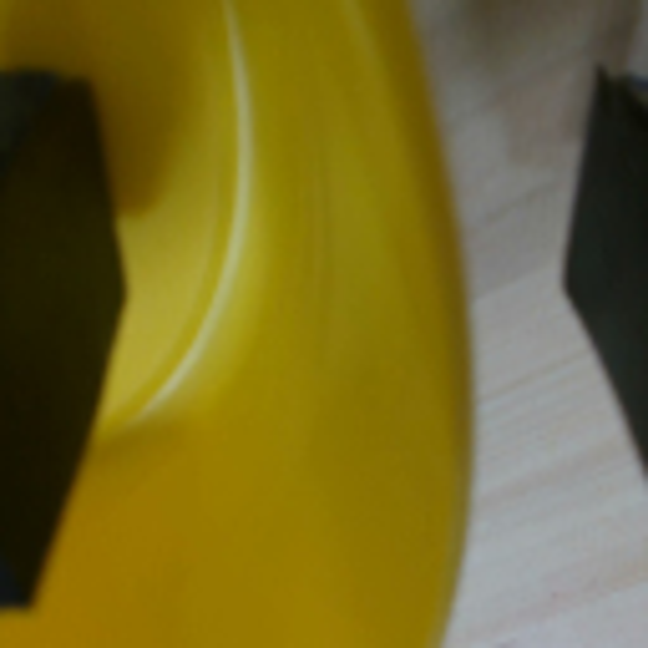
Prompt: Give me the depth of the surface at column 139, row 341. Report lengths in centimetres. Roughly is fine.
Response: 11 cm

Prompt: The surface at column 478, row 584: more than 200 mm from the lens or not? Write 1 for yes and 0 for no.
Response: 0

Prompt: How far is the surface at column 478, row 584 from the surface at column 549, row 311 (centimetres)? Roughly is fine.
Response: 6 cm

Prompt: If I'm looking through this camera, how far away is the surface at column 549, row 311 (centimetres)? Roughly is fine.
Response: 10 cm

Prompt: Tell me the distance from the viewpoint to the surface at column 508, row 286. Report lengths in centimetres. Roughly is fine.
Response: 9 cm

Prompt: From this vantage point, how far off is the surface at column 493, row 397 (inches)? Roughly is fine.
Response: 4 in

